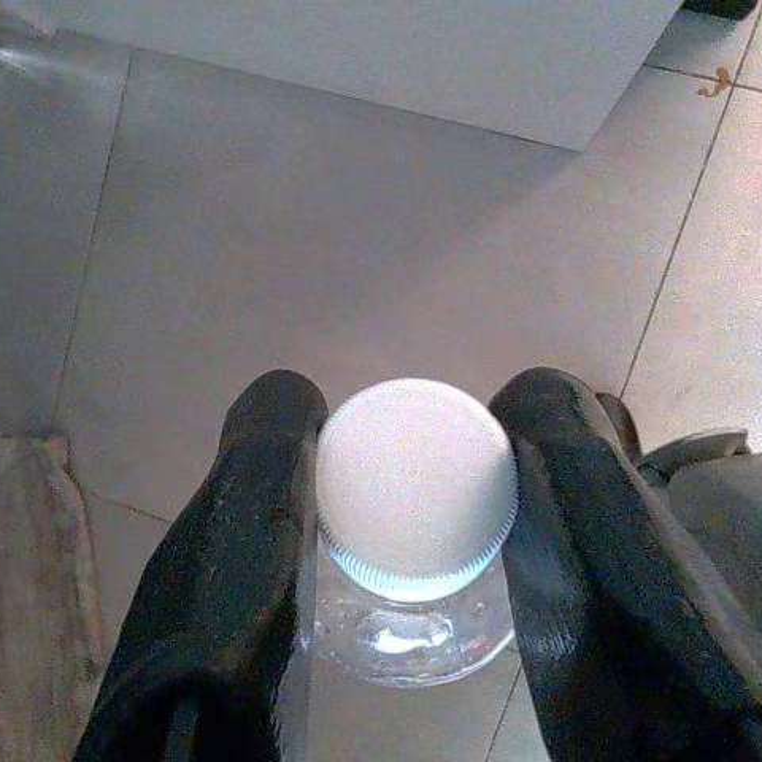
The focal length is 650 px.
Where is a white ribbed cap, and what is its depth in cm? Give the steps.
Position in the image: (416, 475)
Opposite edges: (416, 380), (416, 600)
Size in pixels = 600 − 380 = 220 px
Real size ≈ 2.9 cm
Distance from the camera = focal length × real size ÷ size in pixels = 650 × 2.9 ÷ 220 = 8.6 cm
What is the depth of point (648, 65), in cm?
59.4
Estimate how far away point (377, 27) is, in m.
0.448
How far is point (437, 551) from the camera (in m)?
0.082
